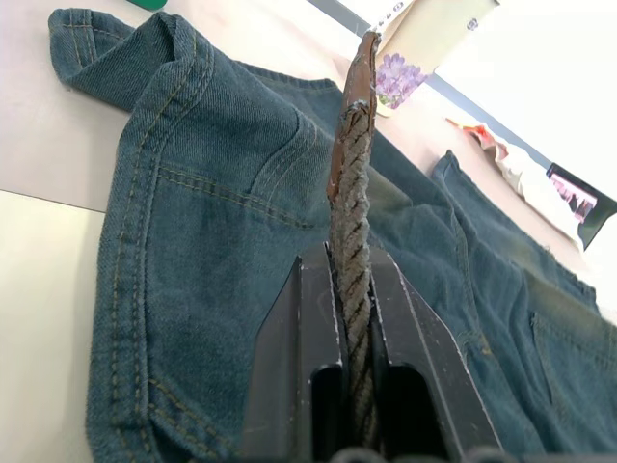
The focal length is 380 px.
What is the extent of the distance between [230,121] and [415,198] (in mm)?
189

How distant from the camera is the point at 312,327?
6.0 centimetres

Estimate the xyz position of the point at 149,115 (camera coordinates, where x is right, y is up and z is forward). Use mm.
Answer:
(-71, 50, 168)

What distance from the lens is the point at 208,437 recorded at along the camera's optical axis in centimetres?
11.7

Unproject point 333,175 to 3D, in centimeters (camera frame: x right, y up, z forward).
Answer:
(0.5, 1.2, 8.4)

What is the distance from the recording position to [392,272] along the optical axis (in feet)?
0.240

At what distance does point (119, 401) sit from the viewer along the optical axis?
0.370ft

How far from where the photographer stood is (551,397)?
265 mm

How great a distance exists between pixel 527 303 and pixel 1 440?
352mm

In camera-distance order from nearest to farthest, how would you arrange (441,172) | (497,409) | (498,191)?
(497,409) → (441,172) → (498,191)

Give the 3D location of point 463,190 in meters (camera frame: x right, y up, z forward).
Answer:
(0.178, 0.044, 0.438)

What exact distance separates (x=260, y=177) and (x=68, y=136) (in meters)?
0.091

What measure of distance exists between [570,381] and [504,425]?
12.8cm

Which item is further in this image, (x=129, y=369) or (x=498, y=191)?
(x=498, y=191)

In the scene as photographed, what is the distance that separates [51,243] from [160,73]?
8.0 centimetres

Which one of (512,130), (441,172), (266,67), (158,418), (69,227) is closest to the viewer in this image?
(158,418)

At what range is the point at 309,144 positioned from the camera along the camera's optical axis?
20.8 centimetres

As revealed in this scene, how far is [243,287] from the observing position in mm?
166

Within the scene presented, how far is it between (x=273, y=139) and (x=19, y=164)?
11.0 centimetres

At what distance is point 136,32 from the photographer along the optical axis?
0.170m

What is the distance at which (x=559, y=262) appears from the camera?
476 millimetres

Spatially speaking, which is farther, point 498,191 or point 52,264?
point 498,191

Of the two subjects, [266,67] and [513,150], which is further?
[513,150]
